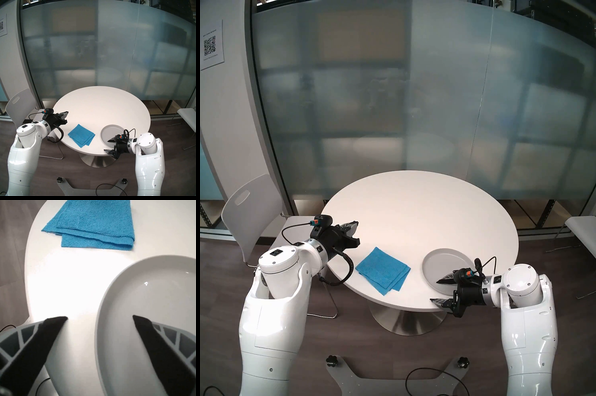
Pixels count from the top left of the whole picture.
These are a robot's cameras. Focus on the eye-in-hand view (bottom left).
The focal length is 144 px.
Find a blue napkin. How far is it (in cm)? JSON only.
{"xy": [93, 221], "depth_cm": 22.1}
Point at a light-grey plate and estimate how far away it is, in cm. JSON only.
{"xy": [187, 293], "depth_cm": 15.2}
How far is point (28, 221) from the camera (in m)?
1.60
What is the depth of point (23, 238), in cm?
140.0
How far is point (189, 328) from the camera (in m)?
0.13
